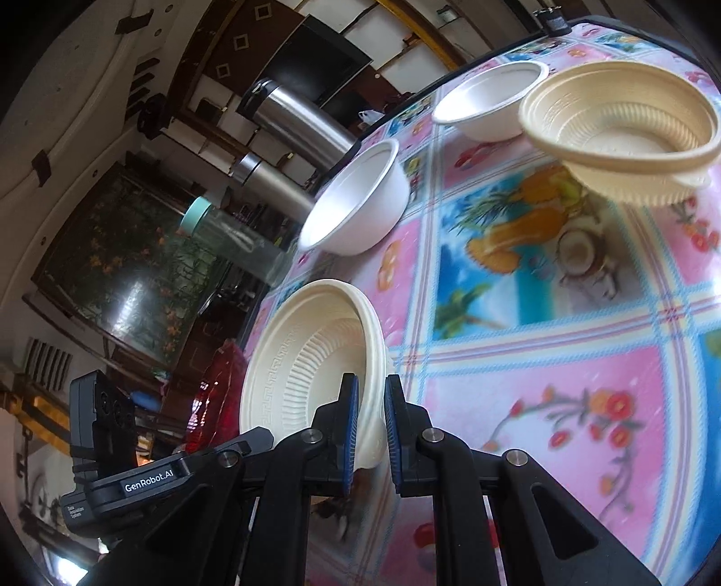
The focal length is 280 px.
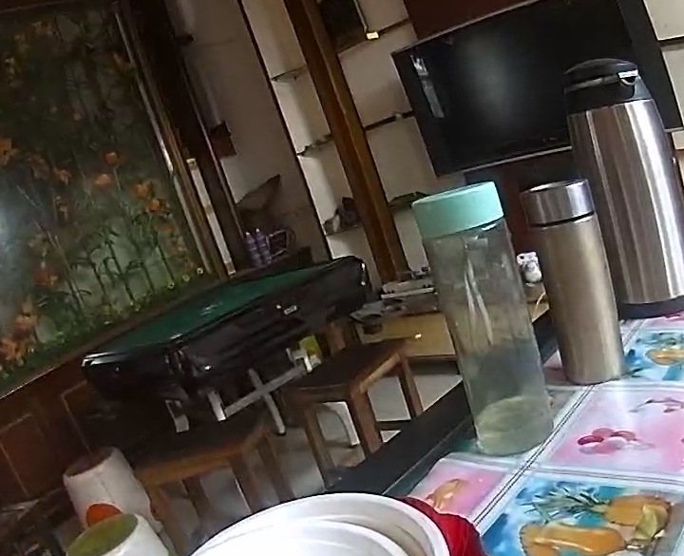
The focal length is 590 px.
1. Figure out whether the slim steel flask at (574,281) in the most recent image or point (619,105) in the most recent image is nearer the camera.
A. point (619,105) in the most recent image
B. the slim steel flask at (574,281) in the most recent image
B
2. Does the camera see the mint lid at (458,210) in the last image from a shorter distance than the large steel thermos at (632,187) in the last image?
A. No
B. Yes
B
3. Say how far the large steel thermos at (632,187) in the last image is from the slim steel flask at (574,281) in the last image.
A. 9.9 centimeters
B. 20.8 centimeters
B
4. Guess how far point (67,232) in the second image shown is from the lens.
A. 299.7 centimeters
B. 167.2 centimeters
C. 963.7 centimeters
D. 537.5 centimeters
A
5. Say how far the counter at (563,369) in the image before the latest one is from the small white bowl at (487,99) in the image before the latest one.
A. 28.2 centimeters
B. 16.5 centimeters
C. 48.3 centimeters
A
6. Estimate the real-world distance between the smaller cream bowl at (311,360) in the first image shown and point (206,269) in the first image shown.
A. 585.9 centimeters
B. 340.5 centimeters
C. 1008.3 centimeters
B
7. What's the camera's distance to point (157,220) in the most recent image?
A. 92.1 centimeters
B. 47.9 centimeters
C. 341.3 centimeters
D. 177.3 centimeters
C
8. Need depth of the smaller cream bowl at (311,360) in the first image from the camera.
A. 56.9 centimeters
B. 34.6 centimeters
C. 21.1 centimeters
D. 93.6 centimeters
C
